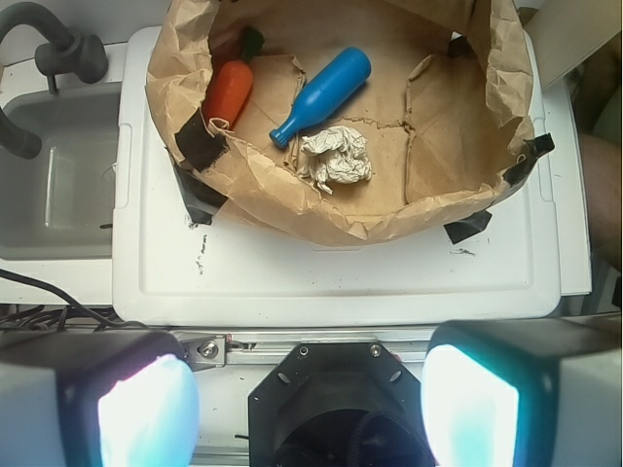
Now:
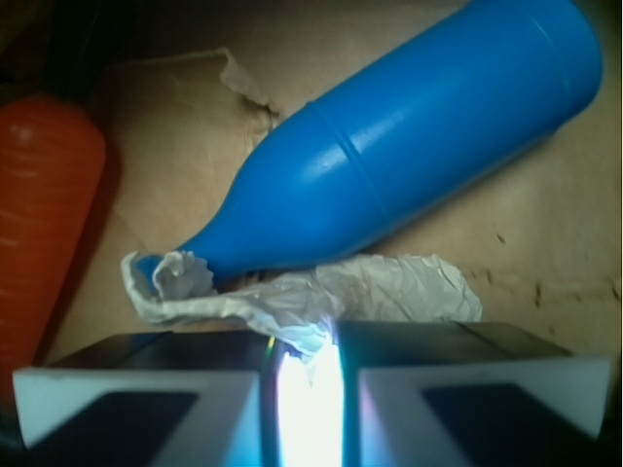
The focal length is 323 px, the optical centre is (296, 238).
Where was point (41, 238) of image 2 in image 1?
[235, 101]
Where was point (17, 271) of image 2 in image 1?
[227, 109]
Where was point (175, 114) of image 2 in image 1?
[273, 72]
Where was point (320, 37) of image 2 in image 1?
[316, 54]
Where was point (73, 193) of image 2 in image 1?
[245, 89]
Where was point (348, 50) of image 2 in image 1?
[324, 58]
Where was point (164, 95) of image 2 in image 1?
[270, 66]
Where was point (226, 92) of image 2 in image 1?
[290, 66]
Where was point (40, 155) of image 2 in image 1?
[240, 76]
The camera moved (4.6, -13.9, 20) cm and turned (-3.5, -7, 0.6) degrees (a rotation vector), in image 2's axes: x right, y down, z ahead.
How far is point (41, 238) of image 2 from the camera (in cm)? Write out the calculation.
Match in image 1: (235, 101)
Lens distortion: too large to triangulate
Depth by eye ~ 8.1 cm
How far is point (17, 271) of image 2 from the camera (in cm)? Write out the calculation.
Match in image 1: (227, 109)
Lens distortion: too large to triangulate
Depth by eye ~ 7.9 cm
